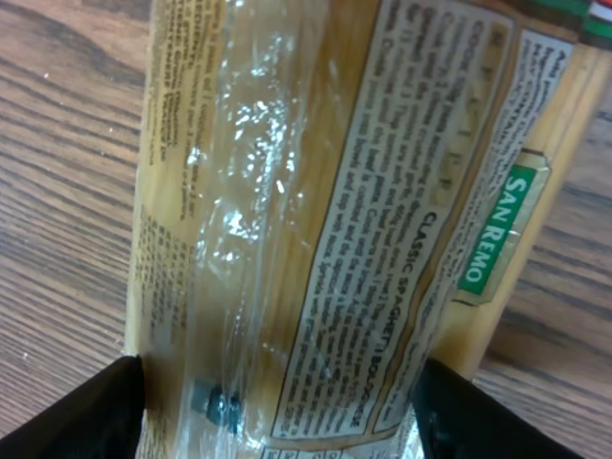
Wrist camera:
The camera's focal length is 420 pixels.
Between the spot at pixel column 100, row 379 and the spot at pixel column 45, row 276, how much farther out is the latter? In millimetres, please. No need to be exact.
Something like 52 millimetres.
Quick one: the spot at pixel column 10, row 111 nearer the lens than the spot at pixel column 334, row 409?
no
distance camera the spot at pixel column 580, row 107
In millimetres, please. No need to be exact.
79 millimetres or so.
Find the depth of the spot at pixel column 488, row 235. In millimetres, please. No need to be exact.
It's 83 millimetres away.
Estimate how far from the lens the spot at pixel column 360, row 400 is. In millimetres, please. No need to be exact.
Its depth is about 81 millimetres.
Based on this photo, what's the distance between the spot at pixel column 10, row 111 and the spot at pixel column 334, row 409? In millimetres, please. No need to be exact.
Roughly 118 millimetres in a straight line.
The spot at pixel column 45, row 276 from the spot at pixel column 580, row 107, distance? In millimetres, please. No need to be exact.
Roughly 149 millimetres.
